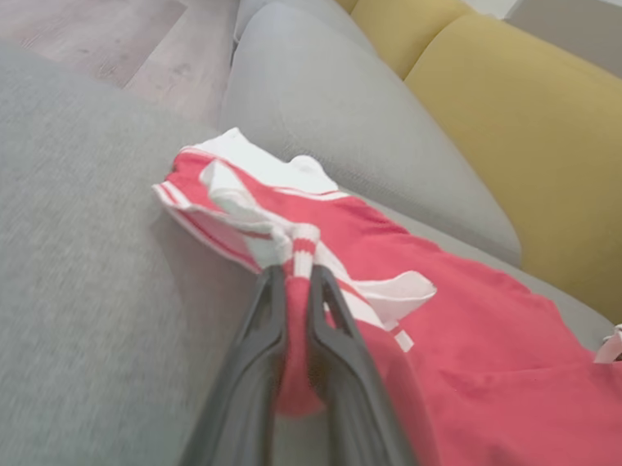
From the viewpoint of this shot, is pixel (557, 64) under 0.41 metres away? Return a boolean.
False
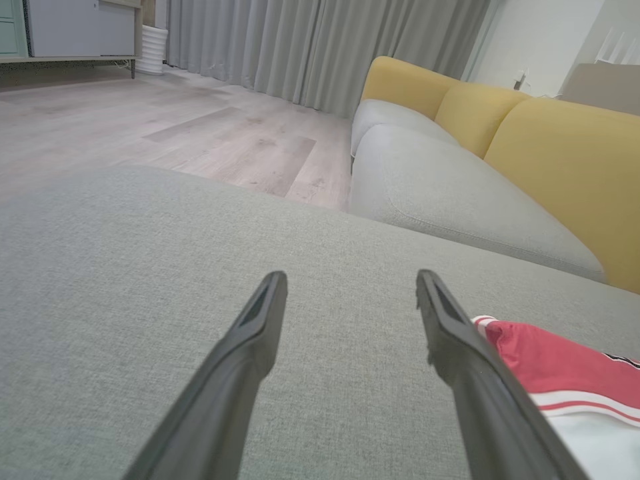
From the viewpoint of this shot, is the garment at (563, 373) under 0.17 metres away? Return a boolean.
False
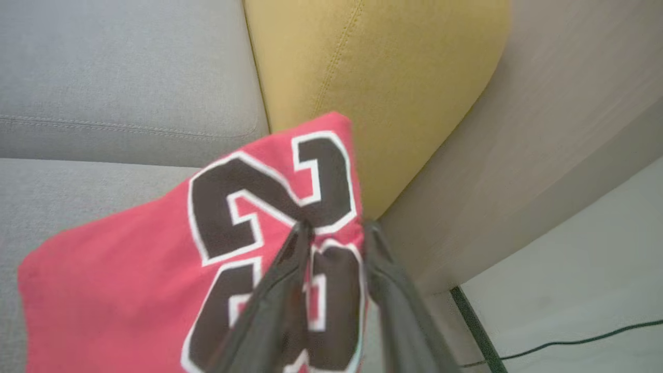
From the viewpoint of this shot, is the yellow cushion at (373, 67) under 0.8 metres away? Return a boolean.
True
